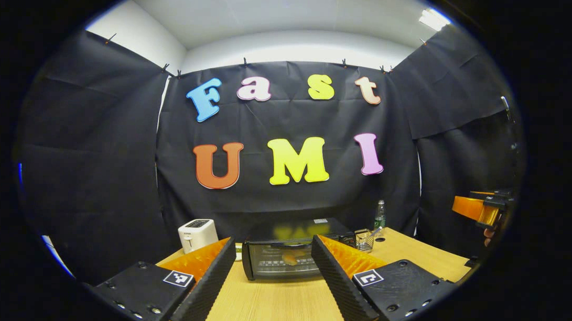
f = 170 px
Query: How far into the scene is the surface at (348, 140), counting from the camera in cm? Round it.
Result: Depth: 95 cm.
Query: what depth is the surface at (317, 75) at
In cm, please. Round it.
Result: Around 106 cm.
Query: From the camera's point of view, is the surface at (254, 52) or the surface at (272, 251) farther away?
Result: The surface at (254, 52) is the farther one.
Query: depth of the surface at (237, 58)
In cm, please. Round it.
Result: Estimated at 119 cm.
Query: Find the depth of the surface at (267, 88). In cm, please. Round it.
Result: Roughly 100 cm from the viewpoint.
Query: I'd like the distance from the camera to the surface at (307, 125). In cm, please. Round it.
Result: The depth is 96 cm.
